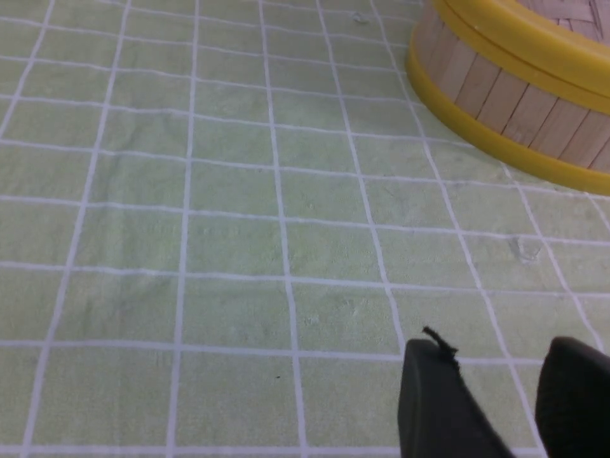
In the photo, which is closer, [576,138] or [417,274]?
[417,274]

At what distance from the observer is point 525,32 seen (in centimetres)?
32.6

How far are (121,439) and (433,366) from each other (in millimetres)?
139

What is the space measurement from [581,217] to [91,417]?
0.286m

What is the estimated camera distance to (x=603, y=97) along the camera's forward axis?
1.064 ft

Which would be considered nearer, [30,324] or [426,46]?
[30,324]

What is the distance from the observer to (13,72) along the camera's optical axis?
13.03 inches

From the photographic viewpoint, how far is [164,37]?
0.394 meters

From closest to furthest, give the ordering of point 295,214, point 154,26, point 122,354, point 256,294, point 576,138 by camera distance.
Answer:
point 122,354, point 256,294, point 295,214, point 576,138, point 154,26

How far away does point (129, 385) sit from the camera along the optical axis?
0.213m

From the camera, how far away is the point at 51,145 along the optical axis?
295 mm

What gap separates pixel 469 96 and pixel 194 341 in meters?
0.239

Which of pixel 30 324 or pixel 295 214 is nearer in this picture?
pixel 30 324

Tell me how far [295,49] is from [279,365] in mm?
261

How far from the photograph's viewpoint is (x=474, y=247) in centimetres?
30.8

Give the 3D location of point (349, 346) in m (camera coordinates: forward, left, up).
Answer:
(0.246, -0.019, -0.051)

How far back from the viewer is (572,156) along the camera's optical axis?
0.353 metres

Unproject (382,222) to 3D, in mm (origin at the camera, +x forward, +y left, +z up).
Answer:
(307, -41, 3)

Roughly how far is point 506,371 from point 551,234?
0.106 meters

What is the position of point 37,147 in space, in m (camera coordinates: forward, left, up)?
(0.292, 0.139, 0.042)

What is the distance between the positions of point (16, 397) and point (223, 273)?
3.86 inches

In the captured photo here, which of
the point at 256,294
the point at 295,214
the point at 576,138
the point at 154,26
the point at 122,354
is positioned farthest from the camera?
the point at 154,26

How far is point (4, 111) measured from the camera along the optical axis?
306 millimetres
